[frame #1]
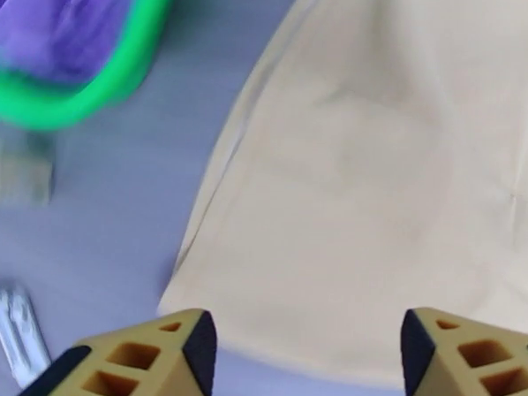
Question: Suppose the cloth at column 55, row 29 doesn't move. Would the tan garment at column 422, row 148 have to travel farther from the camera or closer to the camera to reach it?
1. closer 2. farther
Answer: 1

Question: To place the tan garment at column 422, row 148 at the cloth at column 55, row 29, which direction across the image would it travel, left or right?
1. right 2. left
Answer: 2

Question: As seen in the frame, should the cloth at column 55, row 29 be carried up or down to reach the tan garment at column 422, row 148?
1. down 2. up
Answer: 1

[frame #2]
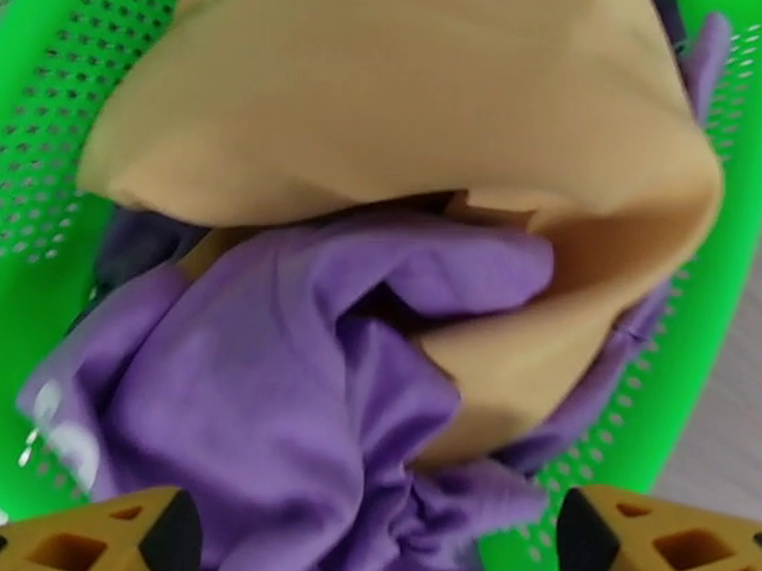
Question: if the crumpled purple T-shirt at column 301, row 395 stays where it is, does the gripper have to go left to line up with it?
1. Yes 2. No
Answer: 1

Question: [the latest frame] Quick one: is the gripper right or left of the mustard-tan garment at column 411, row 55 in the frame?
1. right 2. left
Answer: 2

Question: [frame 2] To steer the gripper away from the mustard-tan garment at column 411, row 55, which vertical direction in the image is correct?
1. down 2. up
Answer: 1

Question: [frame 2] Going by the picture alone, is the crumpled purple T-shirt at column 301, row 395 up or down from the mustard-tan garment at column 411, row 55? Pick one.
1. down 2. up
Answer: 1

